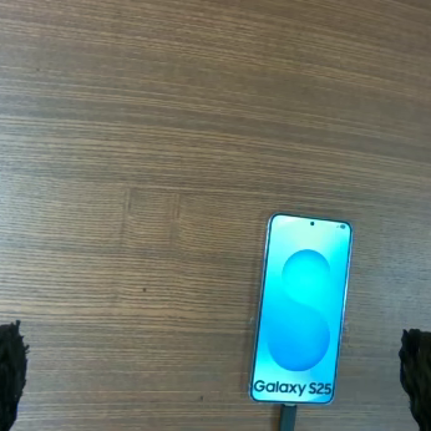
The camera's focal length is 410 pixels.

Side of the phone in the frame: right.
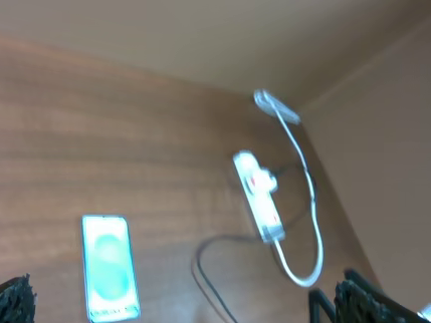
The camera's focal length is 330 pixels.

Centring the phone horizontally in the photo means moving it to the right.
